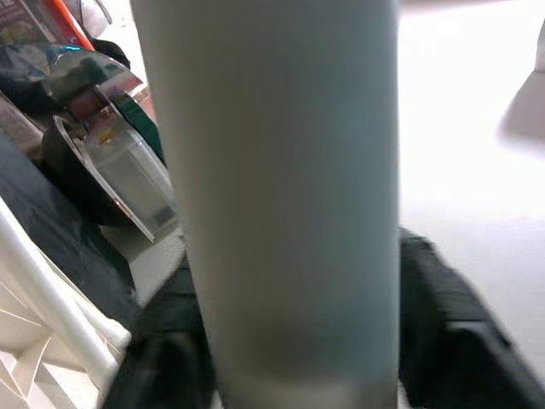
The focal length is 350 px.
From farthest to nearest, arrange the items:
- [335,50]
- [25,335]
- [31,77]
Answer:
[31,77] > [25,335] > [335,50]

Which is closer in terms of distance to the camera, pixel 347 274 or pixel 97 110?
pixel 347 274

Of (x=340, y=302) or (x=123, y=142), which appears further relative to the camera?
(x=123, y=142)

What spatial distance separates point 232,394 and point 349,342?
0.94 inches

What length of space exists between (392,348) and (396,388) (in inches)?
0.40

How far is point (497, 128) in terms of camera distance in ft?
2.445

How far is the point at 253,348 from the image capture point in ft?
0.186

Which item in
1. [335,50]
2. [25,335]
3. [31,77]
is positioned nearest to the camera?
[335,50]

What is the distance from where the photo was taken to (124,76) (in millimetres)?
933

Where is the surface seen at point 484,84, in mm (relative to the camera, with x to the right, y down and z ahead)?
(512, -294, 821)

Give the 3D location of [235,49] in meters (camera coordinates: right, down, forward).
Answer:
(-0.005, -0.023, 0.052)

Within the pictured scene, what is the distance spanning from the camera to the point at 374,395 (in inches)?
2.39

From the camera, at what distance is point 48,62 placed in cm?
85.3

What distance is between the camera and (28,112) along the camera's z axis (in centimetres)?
86.8

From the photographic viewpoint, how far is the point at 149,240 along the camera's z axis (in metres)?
0.955

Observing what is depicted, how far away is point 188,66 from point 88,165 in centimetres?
88.2

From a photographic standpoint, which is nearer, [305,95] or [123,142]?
[305,95]

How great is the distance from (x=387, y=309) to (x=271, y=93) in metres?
0.039

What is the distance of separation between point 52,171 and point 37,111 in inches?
8.36

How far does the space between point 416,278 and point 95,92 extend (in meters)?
1.026

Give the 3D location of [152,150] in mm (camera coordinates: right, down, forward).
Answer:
(-305, -145, 887)

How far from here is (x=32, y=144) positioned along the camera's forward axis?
82.6cm

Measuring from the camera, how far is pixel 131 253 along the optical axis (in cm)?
93.6
